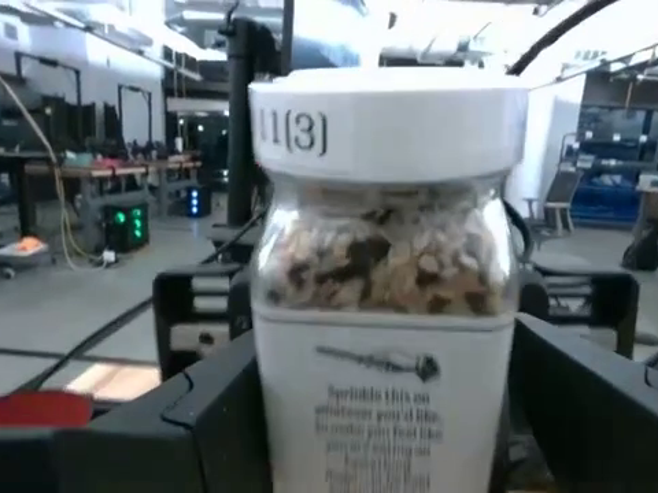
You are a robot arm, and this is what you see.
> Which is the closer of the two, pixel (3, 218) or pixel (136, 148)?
pixel (3, 218)
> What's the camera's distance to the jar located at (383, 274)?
approximately 0.07 m
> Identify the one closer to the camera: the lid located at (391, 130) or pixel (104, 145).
the lid located at (391, 130)
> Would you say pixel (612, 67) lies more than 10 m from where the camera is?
no
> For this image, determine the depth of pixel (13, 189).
approximately 3.80 m
